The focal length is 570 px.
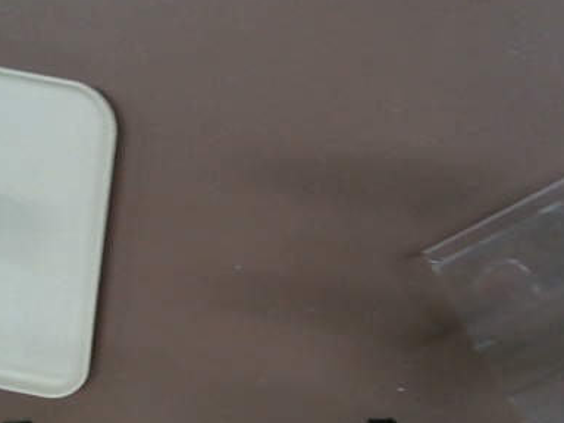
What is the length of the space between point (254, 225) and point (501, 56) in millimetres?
213

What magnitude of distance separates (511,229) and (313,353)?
183mm

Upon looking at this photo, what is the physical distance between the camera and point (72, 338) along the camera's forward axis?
1.500 feet

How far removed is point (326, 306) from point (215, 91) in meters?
0.19

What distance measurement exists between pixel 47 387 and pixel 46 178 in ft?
0.60

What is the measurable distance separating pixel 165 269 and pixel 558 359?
1.080ft

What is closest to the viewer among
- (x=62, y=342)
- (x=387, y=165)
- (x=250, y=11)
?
(x=250, y=11)

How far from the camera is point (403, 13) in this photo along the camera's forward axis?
1.313ft

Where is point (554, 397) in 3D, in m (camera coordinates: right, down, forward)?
(0.228, 0.156, 0.485)

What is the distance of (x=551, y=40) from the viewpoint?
16.07 inches

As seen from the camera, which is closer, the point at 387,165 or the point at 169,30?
the point at 169,30

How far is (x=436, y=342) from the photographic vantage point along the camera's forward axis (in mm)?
469

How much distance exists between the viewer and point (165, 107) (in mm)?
412

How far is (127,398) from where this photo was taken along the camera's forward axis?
18.77 inches

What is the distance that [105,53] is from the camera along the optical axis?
1.312 ft

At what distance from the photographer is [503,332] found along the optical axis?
18.41 inches

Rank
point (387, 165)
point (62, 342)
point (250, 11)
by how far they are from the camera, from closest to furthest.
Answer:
1. point (250, 11)
2. point (387, 165)
3. point (62, 342)

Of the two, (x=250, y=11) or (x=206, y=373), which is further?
(x=206, y=373)

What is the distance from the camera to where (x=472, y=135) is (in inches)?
16.70

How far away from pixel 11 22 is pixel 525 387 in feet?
1.62

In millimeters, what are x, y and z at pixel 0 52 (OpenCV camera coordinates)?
(-203, -115, 396)

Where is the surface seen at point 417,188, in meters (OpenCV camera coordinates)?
(0.101, -0.017, 0.434)
